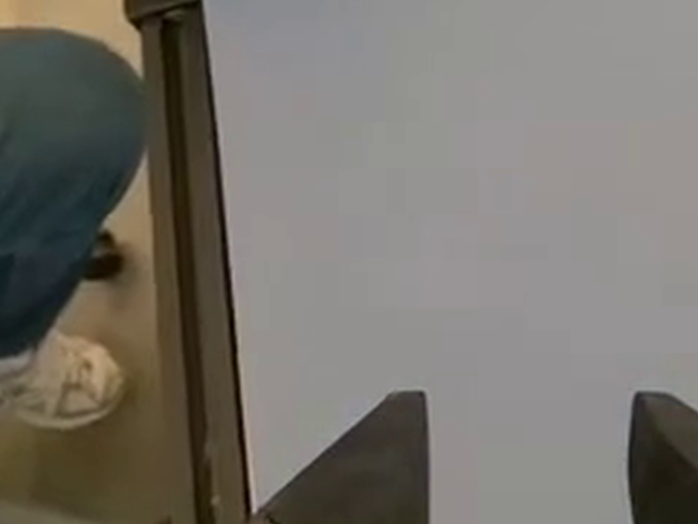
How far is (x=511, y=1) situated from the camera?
0.24 meters

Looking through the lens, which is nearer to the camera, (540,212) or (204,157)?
(540,212)

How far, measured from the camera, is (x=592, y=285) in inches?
8.42

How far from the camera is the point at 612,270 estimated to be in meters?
0.21

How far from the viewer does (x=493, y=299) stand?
0.22m

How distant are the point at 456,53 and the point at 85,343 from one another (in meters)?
0.99

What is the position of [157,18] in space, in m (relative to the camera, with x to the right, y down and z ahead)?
(-0.055, -0.070, 0.279)

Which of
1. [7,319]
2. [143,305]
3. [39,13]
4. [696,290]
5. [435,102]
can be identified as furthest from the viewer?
[39,13]

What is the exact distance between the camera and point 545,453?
0.21 m

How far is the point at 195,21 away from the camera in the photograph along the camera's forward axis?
10.82 inches

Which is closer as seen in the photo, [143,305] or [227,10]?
[227,10]

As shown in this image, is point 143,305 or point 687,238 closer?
point 687,238

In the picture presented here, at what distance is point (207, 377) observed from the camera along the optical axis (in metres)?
0.24

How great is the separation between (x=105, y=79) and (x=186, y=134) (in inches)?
21.51

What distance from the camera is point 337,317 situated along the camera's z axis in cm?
23.2

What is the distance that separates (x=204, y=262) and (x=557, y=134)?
0.10 metres

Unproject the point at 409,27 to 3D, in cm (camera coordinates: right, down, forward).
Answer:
(1.7, -6.3, 25.1)

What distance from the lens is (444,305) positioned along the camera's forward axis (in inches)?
8.83

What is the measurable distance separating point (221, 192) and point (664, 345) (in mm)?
123

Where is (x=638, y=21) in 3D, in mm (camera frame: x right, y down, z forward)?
(73, -61, 230)

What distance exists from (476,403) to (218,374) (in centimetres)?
6.6

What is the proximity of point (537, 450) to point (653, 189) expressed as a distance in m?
0.07

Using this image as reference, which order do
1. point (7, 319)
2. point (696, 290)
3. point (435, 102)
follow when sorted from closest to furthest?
point (696, 290)
point (435, 102)
point (7, 319)
